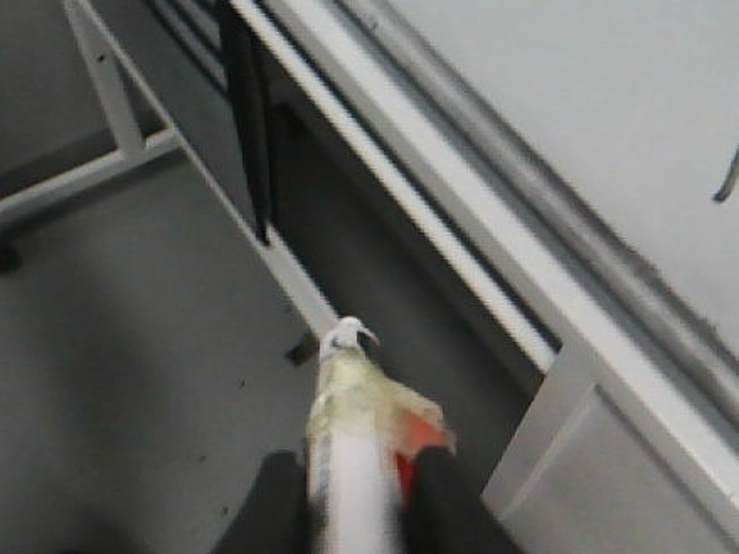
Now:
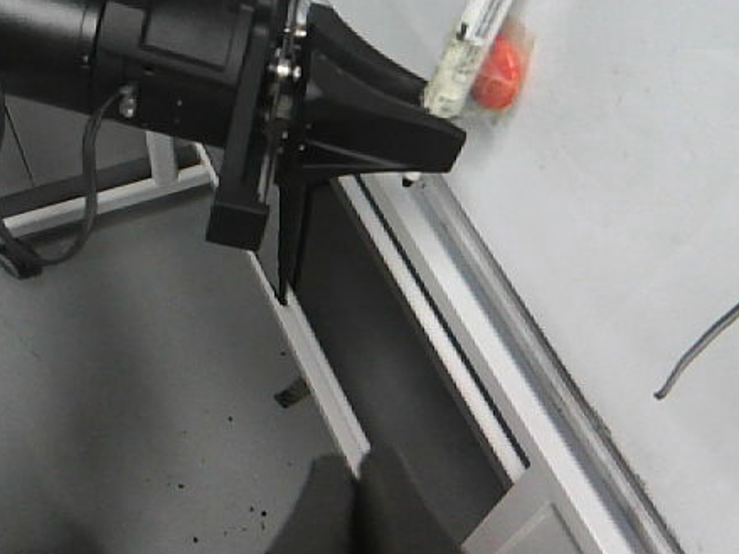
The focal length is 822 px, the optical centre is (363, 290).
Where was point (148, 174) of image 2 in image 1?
[113, 146]
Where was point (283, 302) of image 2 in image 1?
[266, 242]
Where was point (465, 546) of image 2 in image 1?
[502, 463]
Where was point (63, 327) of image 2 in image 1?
[52, 316]
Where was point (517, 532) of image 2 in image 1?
[558, 433]
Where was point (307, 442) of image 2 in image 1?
hidden
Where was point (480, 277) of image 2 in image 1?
[464, 117]
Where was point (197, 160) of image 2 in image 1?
[162, 125]
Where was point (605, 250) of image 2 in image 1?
[619, 9]
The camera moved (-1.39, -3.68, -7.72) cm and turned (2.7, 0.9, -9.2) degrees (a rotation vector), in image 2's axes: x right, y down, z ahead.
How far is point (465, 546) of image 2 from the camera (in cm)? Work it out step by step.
Match in image 1: (502, 463)
Lens distortion: small
Corrected for the turn = (502, 463) rotated by (-2.7, -0.9, 9.2) degrees = (458, 523)
Shift in y = 523 - 546 = -23 px
Pixels from centre = 523 - 290 = 233 px
Depth = (focal length * move down - pixels from centre * move ahead) / shift = (822 * (-3.68) - 233 * (-7.72)) / (-23) = (-3024.96 - (-1798.76)) / (-23) = -1226.2 / (-23) = 53.3 cm
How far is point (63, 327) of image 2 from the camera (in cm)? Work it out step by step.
Match in image 1: (52, 316)
Lens distortion: small
Corrected for the turn = (52, 316) rotated by (-2.7, -0.9, 9.2) degrees = (34, 303)
Shift in x = 34 - 63 = -29 px
Pixels from centre = 34 - 363 = -329 px
Depth = (focal length * move right - pixels from centre * move ahead) / shift = (822 * (-1.39) - (-329) * (-7.72)) / (-29) = (-1142.58 - 2539.88) / (-29) = -3682.46 / (-29) = 127.0 cm
